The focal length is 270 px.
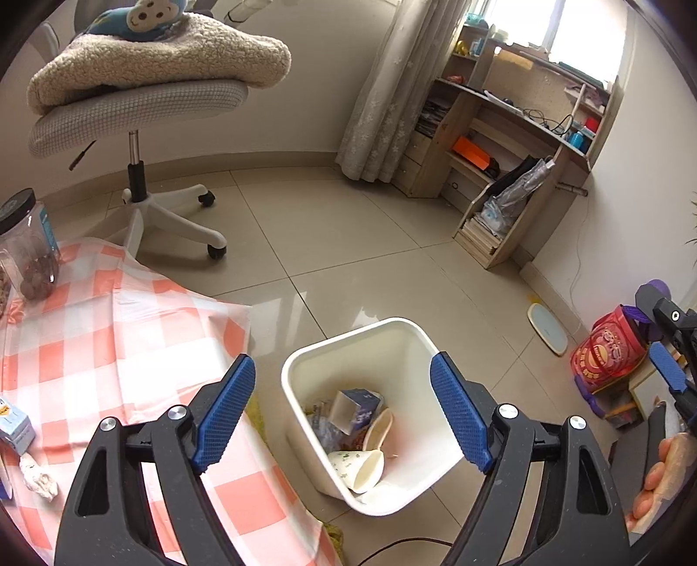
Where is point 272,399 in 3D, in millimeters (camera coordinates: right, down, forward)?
(-150, 236, 521)

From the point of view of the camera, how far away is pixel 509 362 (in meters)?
0.78

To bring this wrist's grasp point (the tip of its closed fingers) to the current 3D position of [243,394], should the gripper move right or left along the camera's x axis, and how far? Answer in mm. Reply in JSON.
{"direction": "left", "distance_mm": 40}

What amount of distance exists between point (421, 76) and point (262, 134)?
0.82 metres

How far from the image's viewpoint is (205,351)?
28.8 cm

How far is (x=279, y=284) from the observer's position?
0.75 meters

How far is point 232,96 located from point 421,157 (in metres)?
1.15

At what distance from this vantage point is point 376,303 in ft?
2.64

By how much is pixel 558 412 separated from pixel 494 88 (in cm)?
172.3

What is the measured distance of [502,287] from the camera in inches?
43.03

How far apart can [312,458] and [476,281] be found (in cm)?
98.5

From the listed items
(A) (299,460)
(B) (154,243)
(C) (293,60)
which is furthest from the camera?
(C) (293,60)

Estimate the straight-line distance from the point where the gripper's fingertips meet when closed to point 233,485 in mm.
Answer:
201

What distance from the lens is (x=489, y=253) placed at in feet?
3.67

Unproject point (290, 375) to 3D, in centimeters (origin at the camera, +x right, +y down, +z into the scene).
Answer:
(-6.4, 10.8, 31.6)

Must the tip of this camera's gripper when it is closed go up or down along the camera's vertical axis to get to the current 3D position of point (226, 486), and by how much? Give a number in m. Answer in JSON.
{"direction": "down", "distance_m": 0.159}

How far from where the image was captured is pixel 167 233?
752 mm

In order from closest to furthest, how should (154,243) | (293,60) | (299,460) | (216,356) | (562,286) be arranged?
(216,356) → (299,460) → (154,243) → (293,60) → (562,286)

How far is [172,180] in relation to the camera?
97.4cm

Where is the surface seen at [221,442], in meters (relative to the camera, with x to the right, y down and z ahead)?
(-0.040, 0.051, 0.071)

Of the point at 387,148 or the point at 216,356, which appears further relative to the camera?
the point at 387,148

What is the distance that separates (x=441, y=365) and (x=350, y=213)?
108.8 centimetres

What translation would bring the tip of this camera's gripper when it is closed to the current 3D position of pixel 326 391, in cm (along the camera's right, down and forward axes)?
(-2.9, 14.0, 30.3)

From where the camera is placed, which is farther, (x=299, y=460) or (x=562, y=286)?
(x=562, y=286)

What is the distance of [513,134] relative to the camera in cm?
106.1

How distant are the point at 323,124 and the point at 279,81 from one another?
0.88 metres

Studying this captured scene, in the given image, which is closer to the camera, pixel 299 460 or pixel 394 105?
pixel 299 460
